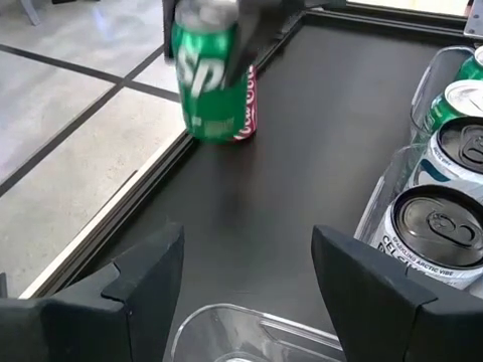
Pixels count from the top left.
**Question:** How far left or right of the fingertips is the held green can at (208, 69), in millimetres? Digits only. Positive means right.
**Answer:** -21

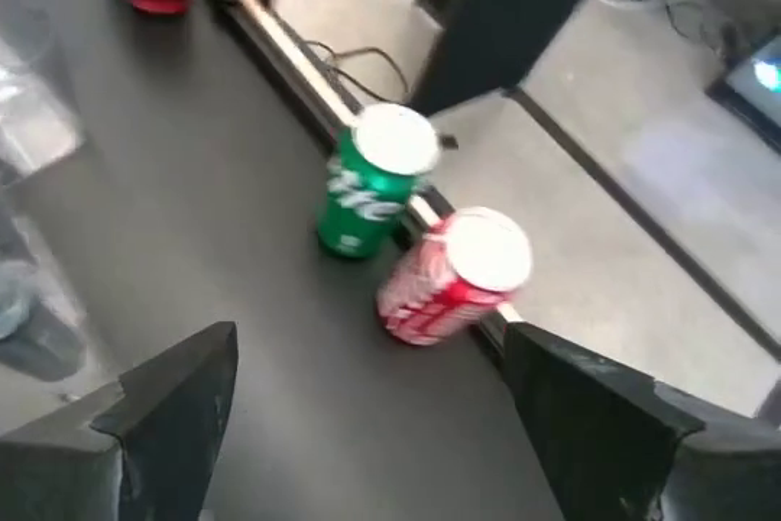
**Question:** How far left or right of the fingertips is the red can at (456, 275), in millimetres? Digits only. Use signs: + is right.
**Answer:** +65

